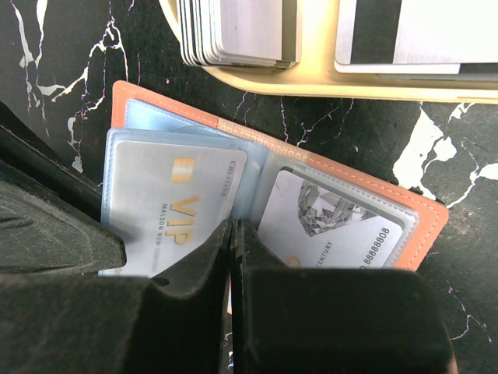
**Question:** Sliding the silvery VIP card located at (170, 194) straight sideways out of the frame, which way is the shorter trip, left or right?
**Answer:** left

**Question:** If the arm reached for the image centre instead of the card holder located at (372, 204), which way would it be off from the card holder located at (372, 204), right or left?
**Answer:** left

